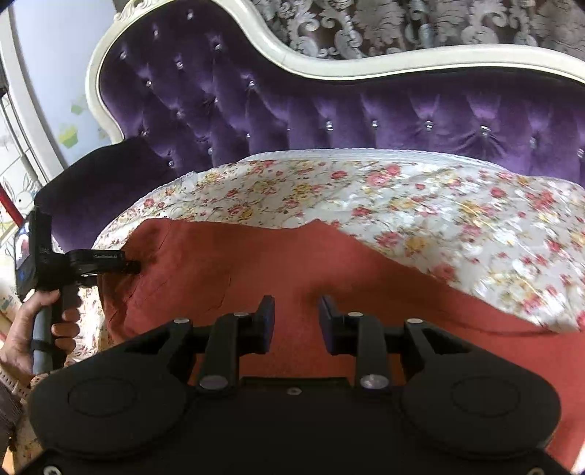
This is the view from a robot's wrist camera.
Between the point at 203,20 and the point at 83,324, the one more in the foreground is the point at 83,324.
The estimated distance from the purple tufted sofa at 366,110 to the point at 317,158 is 0.125 metres.
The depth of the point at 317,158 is 0.474 metres.
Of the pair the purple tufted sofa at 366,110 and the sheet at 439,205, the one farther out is the purple tufted sofa.
